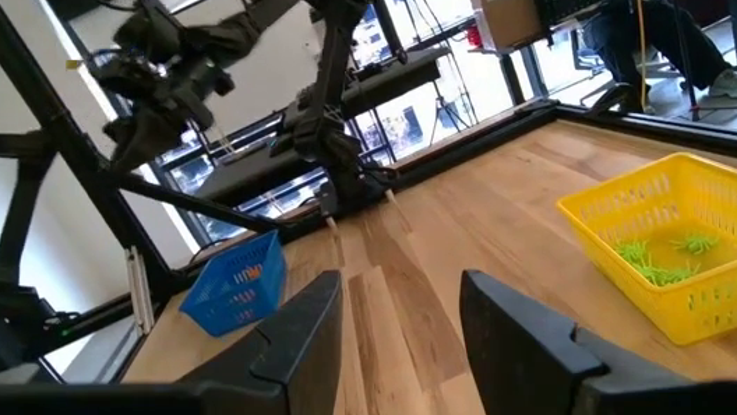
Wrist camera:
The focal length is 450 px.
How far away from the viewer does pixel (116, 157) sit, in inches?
The camera is 21.2 in from pixel (116, 157).
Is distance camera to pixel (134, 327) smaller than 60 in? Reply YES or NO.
YES.
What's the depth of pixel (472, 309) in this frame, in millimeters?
Somewhere near 96 mm.
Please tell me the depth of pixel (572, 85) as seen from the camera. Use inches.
Around 138.6 in.
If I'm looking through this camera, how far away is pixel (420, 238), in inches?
I'd say 22.6 in.
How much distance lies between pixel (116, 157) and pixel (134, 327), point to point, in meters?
~0.309 m
